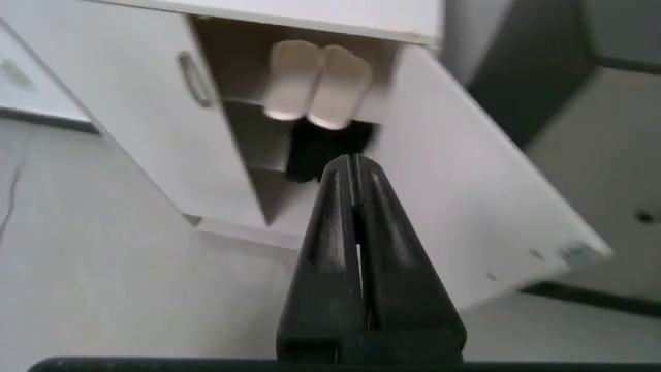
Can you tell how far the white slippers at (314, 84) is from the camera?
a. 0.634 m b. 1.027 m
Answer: a. 0.634 m
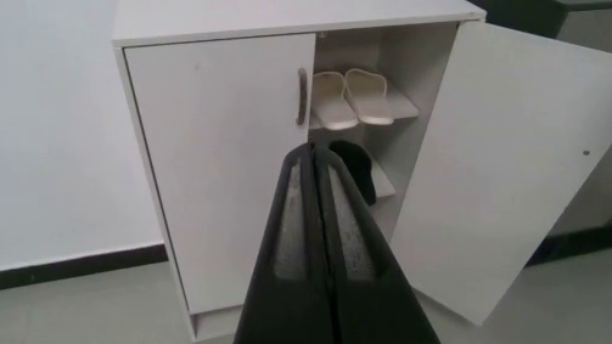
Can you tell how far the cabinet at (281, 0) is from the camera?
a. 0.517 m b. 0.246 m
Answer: a. 0.517 m
